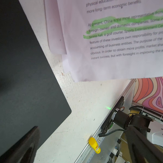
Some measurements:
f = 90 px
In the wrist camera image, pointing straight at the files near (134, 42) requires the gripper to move up.
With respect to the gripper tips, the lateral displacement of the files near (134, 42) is 0.061 meters to the right.
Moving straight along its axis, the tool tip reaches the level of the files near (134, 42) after 0.049 meters.
